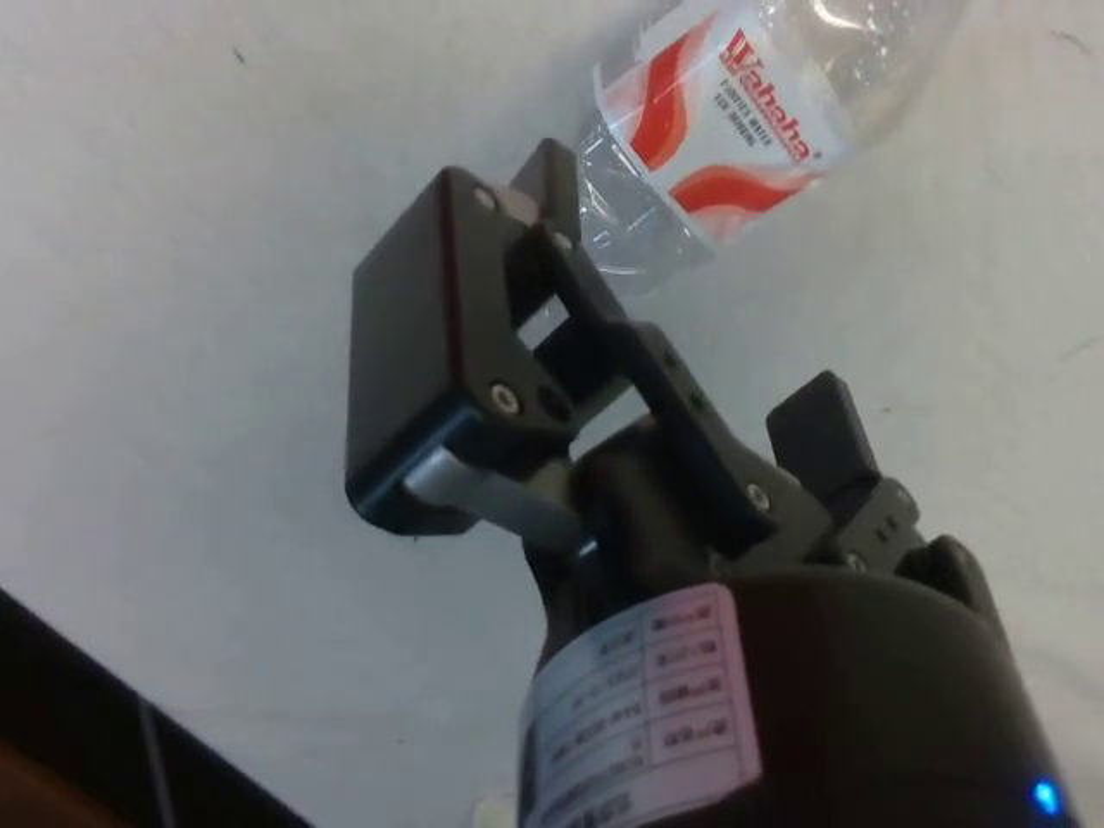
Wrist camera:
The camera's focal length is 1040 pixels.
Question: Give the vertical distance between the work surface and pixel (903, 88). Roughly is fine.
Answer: roughly 5 cm

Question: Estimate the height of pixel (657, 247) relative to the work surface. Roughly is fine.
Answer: roughly 6 cm

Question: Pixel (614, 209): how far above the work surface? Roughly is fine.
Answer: roughly 5 cm

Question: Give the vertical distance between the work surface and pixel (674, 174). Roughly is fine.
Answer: roughly 6 cm

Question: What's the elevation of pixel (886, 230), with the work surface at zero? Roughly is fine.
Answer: roughly 0 cm

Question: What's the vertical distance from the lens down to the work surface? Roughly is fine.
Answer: roughly 31 cm

